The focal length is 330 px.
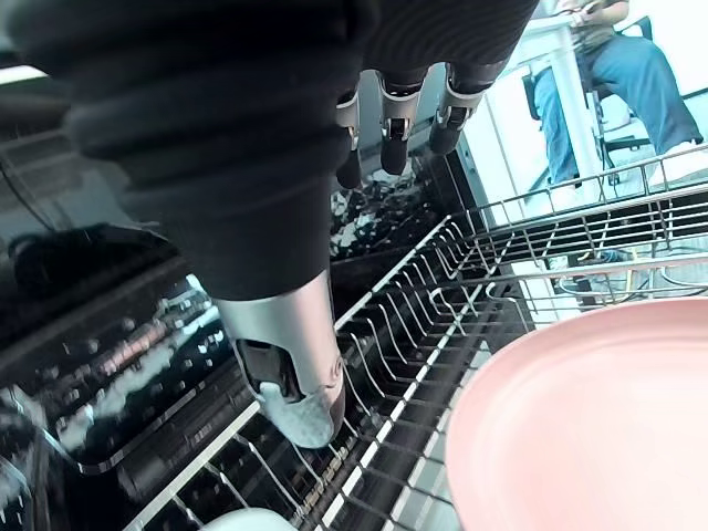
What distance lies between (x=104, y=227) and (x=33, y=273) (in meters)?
0.036

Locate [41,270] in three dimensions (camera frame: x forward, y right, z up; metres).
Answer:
(0.151, -0.138, 0.004)

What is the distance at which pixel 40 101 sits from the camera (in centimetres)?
14.7

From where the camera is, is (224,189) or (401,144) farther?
(401,144)

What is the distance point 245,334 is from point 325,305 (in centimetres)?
1.9

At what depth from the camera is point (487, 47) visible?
8.0 cm

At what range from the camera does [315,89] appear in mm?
49

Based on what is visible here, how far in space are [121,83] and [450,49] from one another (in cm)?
7.2

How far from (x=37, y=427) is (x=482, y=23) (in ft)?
0.705

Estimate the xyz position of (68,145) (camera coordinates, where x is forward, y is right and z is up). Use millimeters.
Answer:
(161, -134, 65)

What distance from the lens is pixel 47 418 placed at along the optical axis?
0.144 meters

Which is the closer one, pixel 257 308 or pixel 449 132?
pixel 257 308

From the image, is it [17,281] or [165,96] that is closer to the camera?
[165,96]

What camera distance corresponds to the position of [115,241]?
17.0 centimetres

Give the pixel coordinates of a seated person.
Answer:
[626,56]

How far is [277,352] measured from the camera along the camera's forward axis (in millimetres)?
75

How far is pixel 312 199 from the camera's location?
0.060m

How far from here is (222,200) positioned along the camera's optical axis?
0.170ft
